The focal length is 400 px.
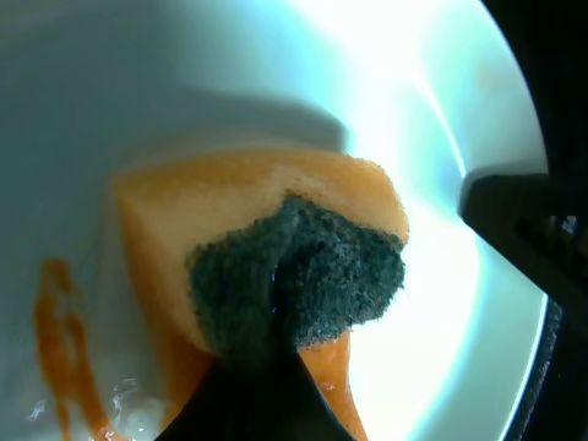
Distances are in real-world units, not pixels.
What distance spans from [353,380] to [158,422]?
6.3cm

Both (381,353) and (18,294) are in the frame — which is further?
(381,353)

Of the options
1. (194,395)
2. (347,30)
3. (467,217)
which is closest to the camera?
(194,395)

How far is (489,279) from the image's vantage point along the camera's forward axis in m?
0.147

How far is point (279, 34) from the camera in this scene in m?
0.090

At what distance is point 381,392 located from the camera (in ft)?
0.445

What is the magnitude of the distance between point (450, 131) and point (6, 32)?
0.111 m

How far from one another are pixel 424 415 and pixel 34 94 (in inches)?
6.14

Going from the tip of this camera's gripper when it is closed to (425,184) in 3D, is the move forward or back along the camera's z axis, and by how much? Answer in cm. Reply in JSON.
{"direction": "forward", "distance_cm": 2.9}

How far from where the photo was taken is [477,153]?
124 millimetres

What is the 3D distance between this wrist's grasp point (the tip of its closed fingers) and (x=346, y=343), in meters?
0.028

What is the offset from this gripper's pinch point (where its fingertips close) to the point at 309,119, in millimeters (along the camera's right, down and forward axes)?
(13, -59, 6)

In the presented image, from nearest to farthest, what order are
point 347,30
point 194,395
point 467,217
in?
point 194,395
point 347,30
point 467,217

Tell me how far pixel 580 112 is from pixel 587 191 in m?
0.074

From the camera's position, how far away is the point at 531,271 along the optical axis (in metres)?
0.116

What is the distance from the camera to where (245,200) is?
0.089m

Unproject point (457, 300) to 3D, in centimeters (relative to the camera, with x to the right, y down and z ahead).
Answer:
(5.6, 2.8, 14.4)

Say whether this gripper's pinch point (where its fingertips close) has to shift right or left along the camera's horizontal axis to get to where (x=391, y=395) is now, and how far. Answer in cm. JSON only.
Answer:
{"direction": "right", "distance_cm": 4.2}

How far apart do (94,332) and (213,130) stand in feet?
0.170

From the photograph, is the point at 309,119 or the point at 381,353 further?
the point at 381,353

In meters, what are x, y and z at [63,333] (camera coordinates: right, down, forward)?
(-0.049, 0.024, 0.079)

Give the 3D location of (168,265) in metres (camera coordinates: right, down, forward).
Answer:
(-0.027, 0.009, 0.082)

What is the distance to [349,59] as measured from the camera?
0.332 ft

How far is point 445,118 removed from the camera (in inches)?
4.69

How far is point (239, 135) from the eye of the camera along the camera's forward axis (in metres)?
0.092

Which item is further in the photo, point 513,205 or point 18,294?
point 513,205

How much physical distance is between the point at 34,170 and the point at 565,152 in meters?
0.177
